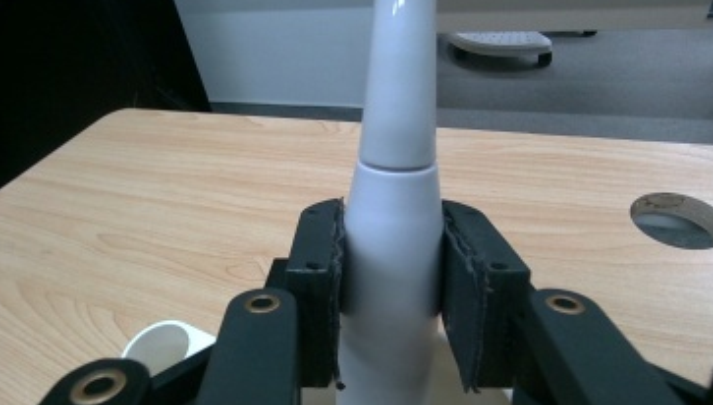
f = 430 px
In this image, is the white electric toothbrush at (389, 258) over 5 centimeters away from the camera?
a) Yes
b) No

a

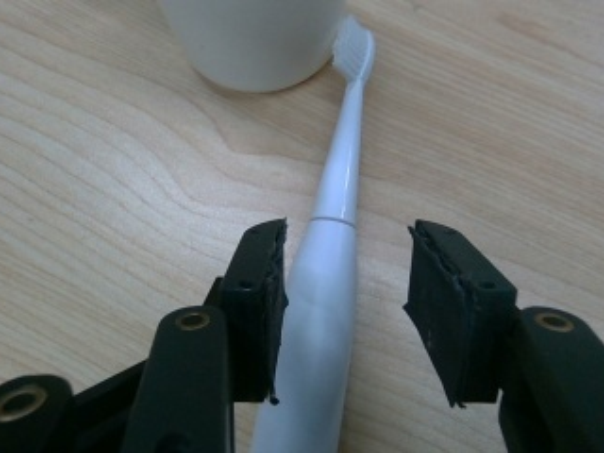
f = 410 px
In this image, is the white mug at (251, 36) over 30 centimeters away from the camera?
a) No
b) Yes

a

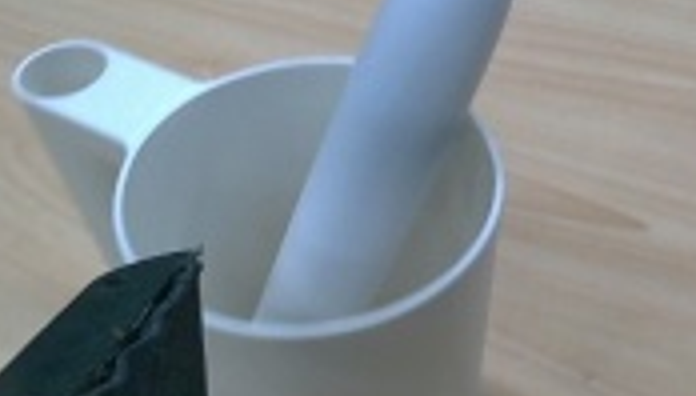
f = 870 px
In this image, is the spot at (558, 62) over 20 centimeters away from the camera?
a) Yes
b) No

a

